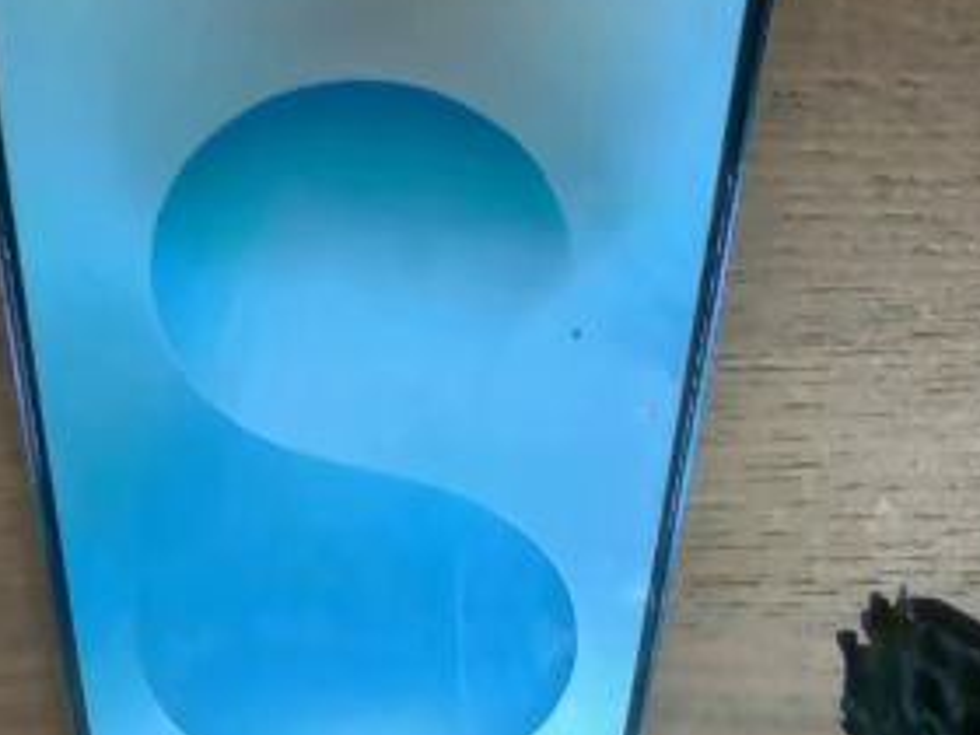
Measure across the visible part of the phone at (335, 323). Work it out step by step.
Actual size ≈ 7.5 cm
Endpoints: (8, 323), (712, 323)
Apparent size = 712 − 8 = 704 px
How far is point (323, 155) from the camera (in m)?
0.112
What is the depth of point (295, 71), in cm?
10.9
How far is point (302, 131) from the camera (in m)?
0.111
